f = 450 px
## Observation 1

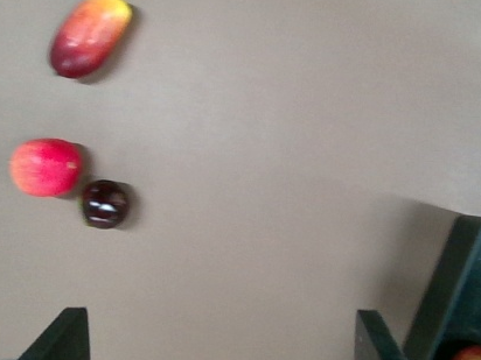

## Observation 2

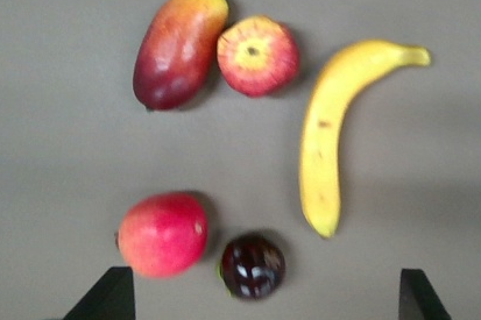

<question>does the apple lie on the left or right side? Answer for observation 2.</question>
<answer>left</answer>
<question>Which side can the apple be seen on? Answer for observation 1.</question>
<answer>left</answer>
